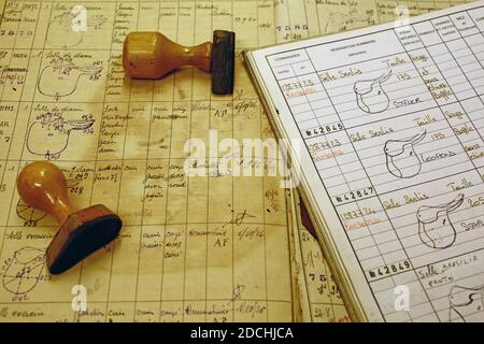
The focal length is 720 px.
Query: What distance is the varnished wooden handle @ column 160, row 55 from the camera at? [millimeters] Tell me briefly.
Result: The camera is 559mm from the varnished wooden handle @ column 160, row 55.
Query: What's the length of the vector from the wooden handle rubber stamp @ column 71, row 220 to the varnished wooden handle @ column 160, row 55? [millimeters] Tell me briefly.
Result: approx 152mm
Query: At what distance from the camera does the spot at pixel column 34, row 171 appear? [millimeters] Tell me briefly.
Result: It's roughly 512mm from the lens.
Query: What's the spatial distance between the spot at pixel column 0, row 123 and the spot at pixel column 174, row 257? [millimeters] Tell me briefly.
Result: They're about 176mm apart.
